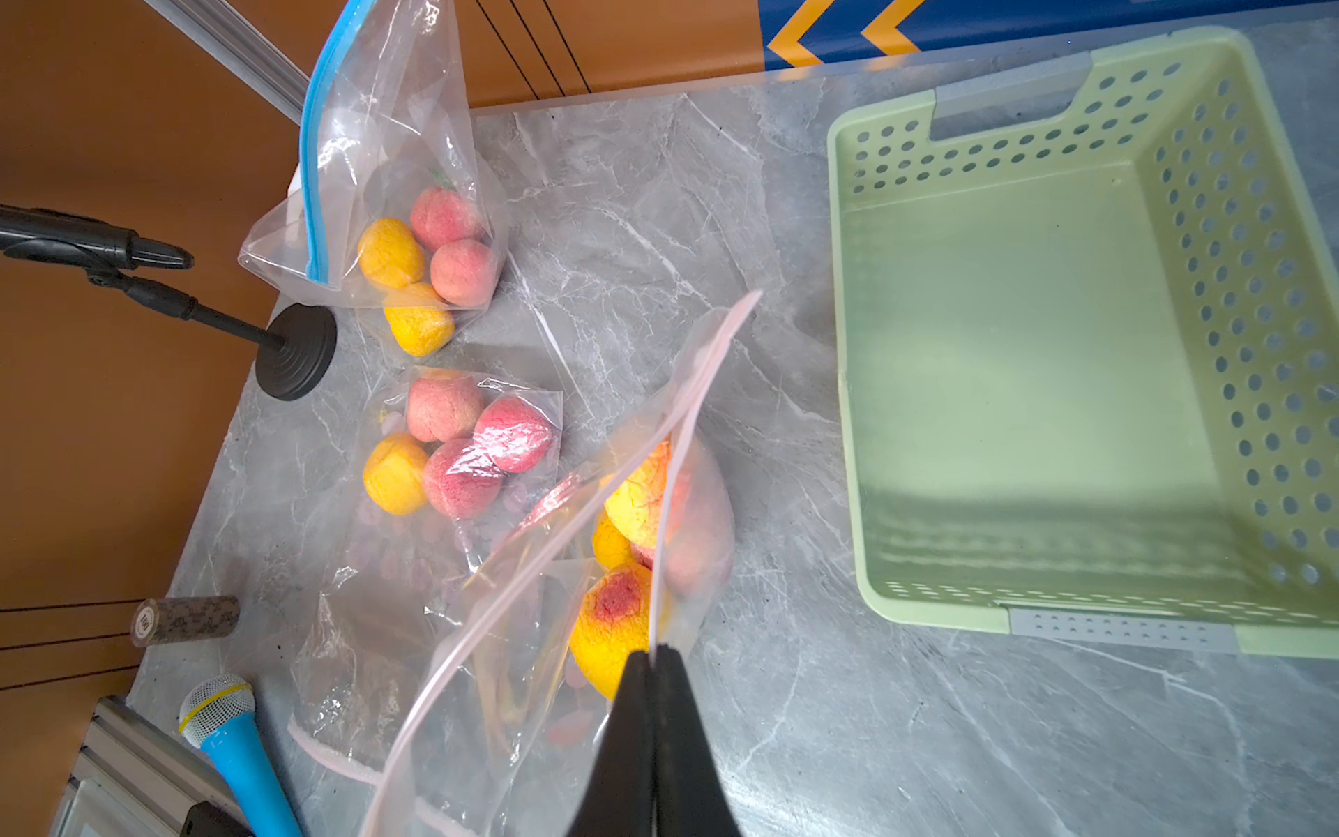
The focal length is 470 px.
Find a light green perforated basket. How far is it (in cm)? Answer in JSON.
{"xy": [1051, 349], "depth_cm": 31.1}
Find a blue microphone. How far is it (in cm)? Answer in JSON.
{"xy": [231, 740], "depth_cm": 41.9}
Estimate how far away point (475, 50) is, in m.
0.527
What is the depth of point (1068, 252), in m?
0.321
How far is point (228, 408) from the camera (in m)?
0.604
